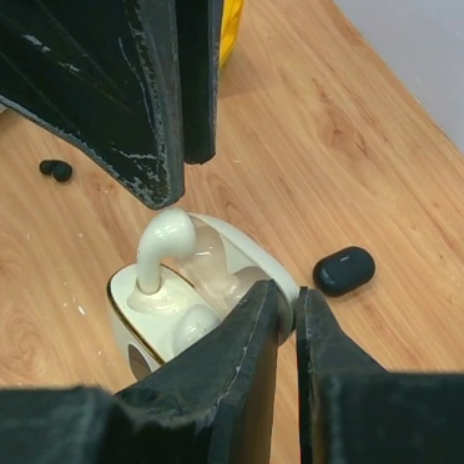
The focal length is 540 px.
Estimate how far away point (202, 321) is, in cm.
14.4
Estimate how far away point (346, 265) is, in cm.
49.8
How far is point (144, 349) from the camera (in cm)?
14.3
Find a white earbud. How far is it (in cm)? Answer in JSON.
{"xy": [169, 236], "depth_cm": 14.9}
